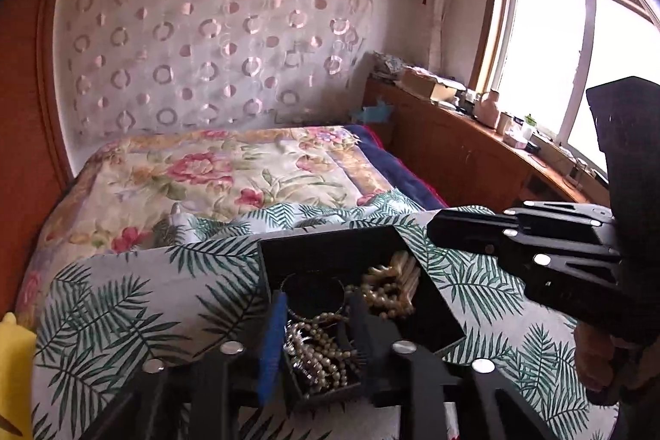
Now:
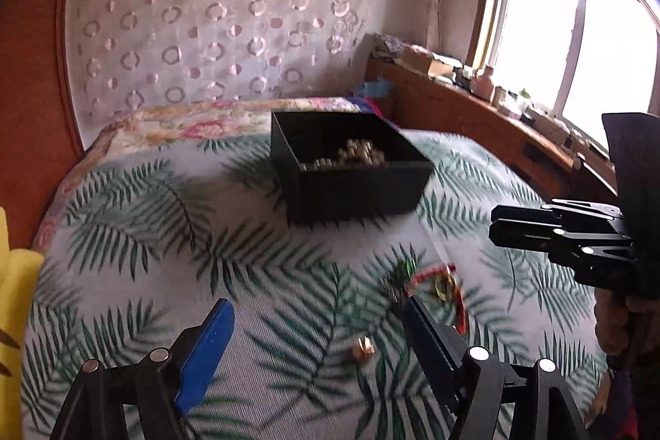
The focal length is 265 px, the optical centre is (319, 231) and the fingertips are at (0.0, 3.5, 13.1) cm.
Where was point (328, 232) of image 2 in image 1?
[332, 417]
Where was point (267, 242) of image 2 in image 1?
[266, 434]
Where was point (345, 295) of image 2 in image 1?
out of view
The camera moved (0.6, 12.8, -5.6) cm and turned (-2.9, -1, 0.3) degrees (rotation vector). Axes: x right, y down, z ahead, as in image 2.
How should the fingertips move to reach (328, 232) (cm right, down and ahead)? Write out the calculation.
Same point in image 1: (332, 417)
Lens distortion: too large to triangulate
Depth ~ 22.2 cm
Right of the camera = (x - centre x) * depth / focal length = (328 - 319) * 22.2 / 265 = 0.8 cm
Down from the camera = (y - centre y) * depth / focal length = (232 - 231) * 22.2 / 265 = 0.1 cm
From the fingertips = (right, down, depth) - fingertips = (0.8, 0.1, 22.2) - (0.0, 3.5, 13.1) = (0.8, -3.4, 9.1) cm
Between the fingers? no
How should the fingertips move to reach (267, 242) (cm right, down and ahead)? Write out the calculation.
Same point in image 1: (266, 434)
Lens distortion: too large to triangulate
Depth ~ 20.6 cm
Right of the camera = (x - centre x) * depth / focal length = (267 - 319) * 20.6 / 265 = -4.0 cm
Down from the camera = (y - centre y) * depth / focal length = (242 - 231) * 20.6 / 265 = 0.9 cm
From the fingertips = (right, down, depth) - fingertips = (-4.0, 0.9, 20.6) - (0.0, 3.5, 13.1) = (-4.0, -2.6, 7.5) cm
Between the fingers? no
